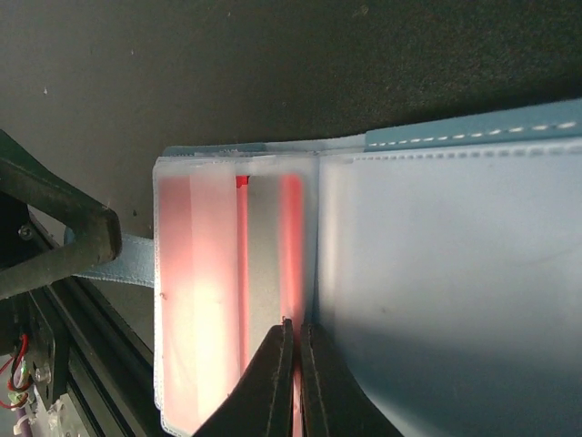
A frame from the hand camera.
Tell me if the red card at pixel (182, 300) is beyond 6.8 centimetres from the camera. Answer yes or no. Yes.
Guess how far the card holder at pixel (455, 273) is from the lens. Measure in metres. 0.072 metres.
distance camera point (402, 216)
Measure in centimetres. 7.8 centimetres.
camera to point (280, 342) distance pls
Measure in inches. 3.2 inches.
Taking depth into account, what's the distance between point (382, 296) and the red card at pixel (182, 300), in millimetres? 63 millimetres.
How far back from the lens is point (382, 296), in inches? 3.2 inches.
